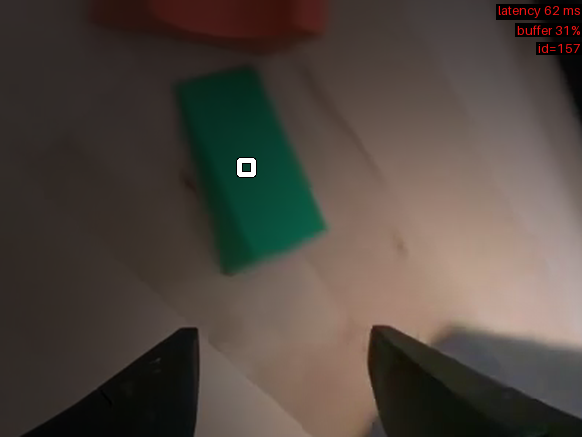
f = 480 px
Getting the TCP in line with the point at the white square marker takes 0.7 centimeters left and 3.5 centimeters up.
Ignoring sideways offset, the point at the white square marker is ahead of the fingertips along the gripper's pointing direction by 4.5 centimeters.
